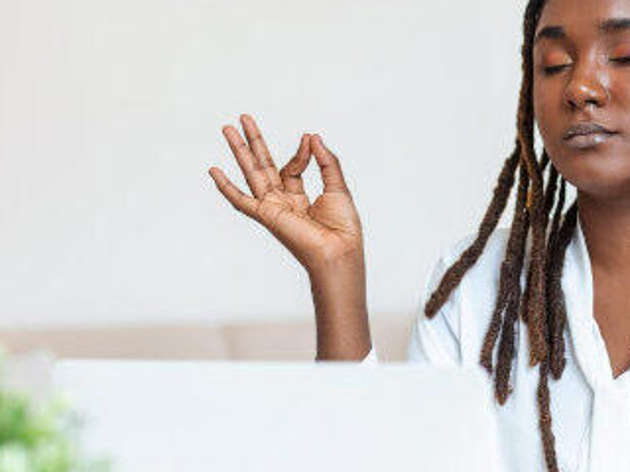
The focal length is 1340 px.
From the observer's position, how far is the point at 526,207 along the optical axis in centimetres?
166

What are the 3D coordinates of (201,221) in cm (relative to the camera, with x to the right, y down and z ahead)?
(-35, -5, 432)

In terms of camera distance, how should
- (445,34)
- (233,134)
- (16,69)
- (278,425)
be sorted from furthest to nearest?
1. (445,34)
2. (16,69)
3. (233,134)
4. (278,425)

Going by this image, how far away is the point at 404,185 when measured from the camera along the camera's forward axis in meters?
4.69

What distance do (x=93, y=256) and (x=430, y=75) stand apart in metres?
1.39

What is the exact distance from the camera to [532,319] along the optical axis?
148 cm

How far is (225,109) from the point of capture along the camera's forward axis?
4365 millimetres

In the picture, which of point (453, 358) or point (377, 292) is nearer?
point (453, 358)

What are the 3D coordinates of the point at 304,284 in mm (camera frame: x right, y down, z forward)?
(-34, 160, 4484)

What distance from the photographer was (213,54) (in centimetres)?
436

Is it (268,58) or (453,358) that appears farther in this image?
(268,58)

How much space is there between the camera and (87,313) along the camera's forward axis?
4.13 meters

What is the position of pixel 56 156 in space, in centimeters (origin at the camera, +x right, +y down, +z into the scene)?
(-76, -23, 408)

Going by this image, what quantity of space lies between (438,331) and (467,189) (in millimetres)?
3270

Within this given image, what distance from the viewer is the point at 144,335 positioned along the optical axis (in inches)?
156

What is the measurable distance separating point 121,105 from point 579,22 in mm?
2906

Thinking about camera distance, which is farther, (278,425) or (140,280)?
(140,280)

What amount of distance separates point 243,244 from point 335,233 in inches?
118

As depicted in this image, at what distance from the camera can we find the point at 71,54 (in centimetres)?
411

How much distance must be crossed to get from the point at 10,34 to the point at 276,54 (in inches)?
34.3

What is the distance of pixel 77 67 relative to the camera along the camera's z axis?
13.5ft

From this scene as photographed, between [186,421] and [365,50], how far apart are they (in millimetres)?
4045

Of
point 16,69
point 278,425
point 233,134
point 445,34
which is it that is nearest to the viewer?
point 278,425
